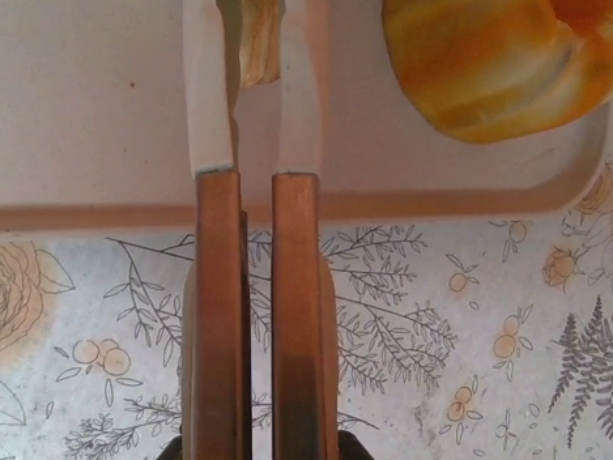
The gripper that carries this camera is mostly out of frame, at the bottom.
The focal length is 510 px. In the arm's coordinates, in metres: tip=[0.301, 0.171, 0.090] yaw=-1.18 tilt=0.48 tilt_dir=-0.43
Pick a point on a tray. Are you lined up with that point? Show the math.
Tray: pixel (7, 101)
Spot straight below the gripper: (259, 458)
Error right in the image ≈ -0.045 m
Error up in the image ≈ 0.078 m
Image right, in the arm's axes = (cos(yaw), sin(yaw)) = (cos(-1.18), sin(-1.18)) = (0.381, -0.925)
Image up, in the arm's axes = (-sin(yaw), cos(yaw)) = (0.925, 0.381)
Move = error right × image right + error up × image up = -0.045 × (0.381, -0.925) + 0.078 × (0.925, 0.381) = (0.055, 0.071) m
New position = tip + move = (0.301, 0.171) + (0.055, 0.071) = (0.356, 0.242) m
Length of the move = √(0.055² + 0.071²) = 0.090 m
Lined up (within 0.02 m)? 0.090 ≥ 0.02, so no
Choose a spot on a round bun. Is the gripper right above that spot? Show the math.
Round bun: pixel (503, 54)
Spot straight below the gripper: (259, 458)
Error right in the image ≈ 0.093 m
Error up in the image ≈ 0.090 m
Image right, in the arm's axes = (cos(yaw), sin(yaw)) = (cos(-1.18), sin(-1.18)) = (0.381, -0.925)
Image up, in the arm's axes = (-sin(yaw), cos(yaw)) = (0.925, 0.381)
Move = error right × image right + error up × image up = 0.093 × (0.381, -0.925) + 0.090 × (0.925, 0.381) = (0.119, -0.052) m
New position = tip + move = (0.301, 0.171) + (0.119, -0.052) = (0.420, 0.119) m
Length of the move = √(0.119² + (-0.052)²) = 0.130 m
Lined up (within 0.02 m)? 0.130 ≥ 0.02, so no
